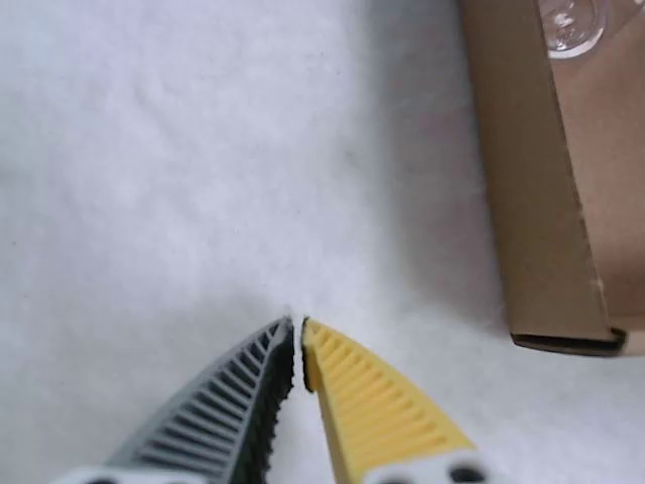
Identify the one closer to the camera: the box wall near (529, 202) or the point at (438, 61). The box wall near (529, 202).
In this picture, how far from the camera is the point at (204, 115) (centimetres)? Roughly 16.8 cm.
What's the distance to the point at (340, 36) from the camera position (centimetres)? Roughly 17.4 cm.
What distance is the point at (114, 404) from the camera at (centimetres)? Roughly 15.3 cm.
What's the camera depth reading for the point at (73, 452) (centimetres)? Roughly 15.0 cm.
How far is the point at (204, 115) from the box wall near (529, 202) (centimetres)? Roughly 11.5 cm.
